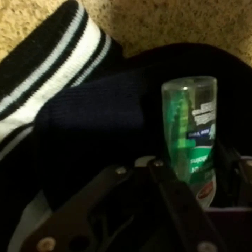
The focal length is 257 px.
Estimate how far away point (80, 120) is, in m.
0.179
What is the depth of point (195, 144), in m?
0.147
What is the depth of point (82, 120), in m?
0.179
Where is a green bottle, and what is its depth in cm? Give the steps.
Pixel: (187, 119)
Edges: (165, 142), (214, 142)
Apparent span = 214 - 165 = 49 px
True span: about 2.8 cm
Depth = focal length * true span / apparent span = 257 * 2.8 / 49 = 14.7 cm
